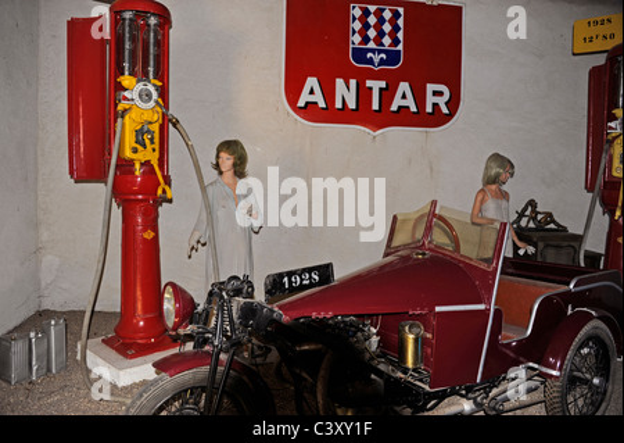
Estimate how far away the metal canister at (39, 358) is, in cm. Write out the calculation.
Edge pixels: (36, 329), (36, 380)
Actual span ≈ 34.9 cm
Apparent span = 380 − 329 = 51 px
Focal length ≈ 470 px
Depth = focal length × actual span ÷ apparent span = 470 × 34.9 ÷ 51 = 321.6 cm
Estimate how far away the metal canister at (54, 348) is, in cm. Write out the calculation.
Edge pixels: (54, 317), (57, 373)
Actual span ≈ 39.2 cm
Apparent span = √((57 − 54)² + (373 − 317)²) = 56 px
Depth = focal length × actual span ÷ apparent span = 470 × 39.2 ÷ 56 = 329.0 cm
